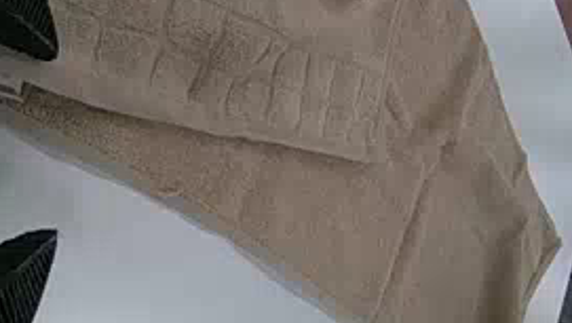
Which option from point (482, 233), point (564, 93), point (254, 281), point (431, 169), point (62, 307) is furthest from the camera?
point (564, 93)

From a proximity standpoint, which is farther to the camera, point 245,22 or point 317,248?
point 317,248

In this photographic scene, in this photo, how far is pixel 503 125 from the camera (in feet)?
1.802

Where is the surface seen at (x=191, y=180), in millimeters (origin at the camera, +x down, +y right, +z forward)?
(11, -57, 271)

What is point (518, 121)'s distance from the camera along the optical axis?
0.608 meters

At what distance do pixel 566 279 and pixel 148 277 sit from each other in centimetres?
80.2

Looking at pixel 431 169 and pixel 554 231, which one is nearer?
pixel 431 169

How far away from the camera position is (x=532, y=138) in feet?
2.145

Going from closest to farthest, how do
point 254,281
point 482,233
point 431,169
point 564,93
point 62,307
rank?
point 62,307 → point 254,281 → point 431,169 → point 482,233 → point 564,93

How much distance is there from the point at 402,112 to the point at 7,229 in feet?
1.041

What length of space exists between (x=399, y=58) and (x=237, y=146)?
184 millimetres

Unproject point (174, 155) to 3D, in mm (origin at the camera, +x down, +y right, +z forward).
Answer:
(-4, -66, 261)

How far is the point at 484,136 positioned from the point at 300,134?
0.930ft

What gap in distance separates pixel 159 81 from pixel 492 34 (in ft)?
1.397

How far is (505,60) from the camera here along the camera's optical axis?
22.09 inches

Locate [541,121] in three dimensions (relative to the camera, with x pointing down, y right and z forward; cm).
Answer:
(-5.6, 34.5, 66.9)

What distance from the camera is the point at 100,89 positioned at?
217 mm

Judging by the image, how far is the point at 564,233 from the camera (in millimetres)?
803

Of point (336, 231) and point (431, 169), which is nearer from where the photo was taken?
point (336, 231)

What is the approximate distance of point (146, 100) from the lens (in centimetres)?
23.6

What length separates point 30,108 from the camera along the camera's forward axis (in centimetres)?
20.5

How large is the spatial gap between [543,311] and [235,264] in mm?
644

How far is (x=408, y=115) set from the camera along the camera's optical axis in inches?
16.41
